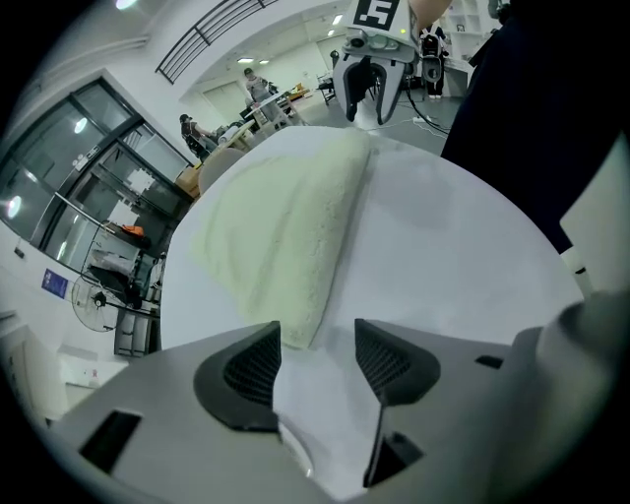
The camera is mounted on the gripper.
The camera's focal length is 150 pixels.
Range to the towel near [285, 226]?
203 millimetres
Estimate the camera's range to the spot at pixel [394, 285].
123 millimetres
Relative to the camera, is the spot at pixel [346, 303] farther off than the spot at pixel [205, 255]?
nope
How far is the towel near [285, 226] from the spot at pixel [346, 303]?
129 millimetres
What distance is the spot at pixel [309, 355] from the camera at?
122 millimetres
Tell me how far into the scene the spot at pixel [345, 285] sits, measured from the camera.
140 millimetres
If I'm looking through this camera, how far away is the spot at pixel [328, 343]?
122 millimetres
Is it more than 73 millimetres from the camera to the spot at pixel [341, 215]?
yep
